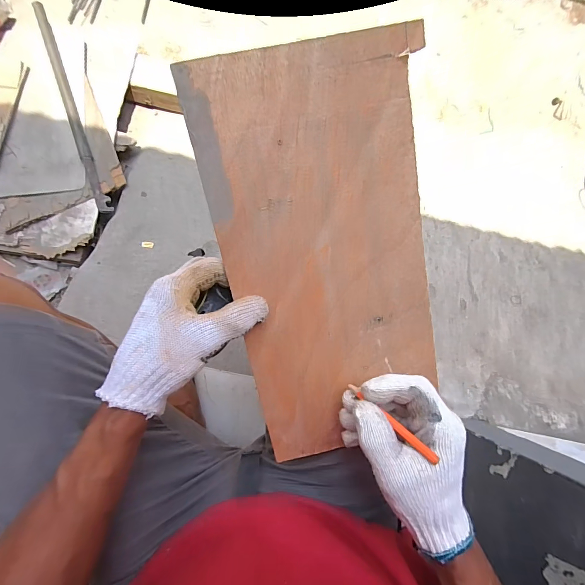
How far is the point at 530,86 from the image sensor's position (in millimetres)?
1187

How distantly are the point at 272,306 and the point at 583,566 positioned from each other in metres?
0.475

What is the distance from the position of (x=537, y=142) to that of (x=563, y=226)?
1.011ft

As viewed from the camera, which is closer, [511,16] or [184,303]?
[184,303]

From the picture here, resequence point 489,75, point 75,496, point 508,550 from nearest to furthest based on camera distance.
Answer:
point 75,496 < point 508,550 < point 489,75

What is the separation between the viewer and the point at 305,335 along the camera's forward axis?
0.326 m

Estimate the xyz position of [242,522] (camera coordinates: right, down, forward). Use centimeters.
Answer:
(-4.9, 22.5, 32.4)

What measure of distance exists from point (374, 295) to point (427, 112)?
111.2 centimetres

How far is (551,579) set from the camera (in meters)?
0.415

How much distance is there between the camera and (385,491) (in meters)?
0.275

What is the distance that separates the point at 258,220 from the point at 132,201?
2.308 feet

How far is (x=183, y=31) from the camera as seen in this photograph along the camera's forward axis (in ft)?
3.514

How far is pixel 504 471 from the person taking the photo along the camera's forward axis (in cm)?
52.3

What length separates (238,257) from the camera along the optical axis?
29.8 centimetres

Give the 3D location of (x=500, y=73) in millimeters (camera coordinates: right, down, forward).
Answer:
(742, -784, 1182)

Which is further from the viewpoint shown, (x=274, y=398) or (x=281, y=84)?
(x=274, y=398)

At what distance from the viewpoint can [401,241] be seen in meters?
0.311

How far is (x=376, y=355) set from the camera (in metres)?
0.336

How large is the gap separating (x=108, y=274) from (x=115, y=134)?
41.5cm

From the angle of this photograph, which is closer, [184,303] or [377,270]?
[184,303]

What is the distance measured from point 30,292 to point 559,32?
5.906ft

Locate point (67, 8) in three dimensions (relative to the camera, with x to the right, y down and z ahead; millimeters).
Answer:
(-699, -883, 1027)

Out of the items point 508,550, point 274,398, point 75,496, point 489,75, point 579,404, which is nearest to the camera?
point 75,496
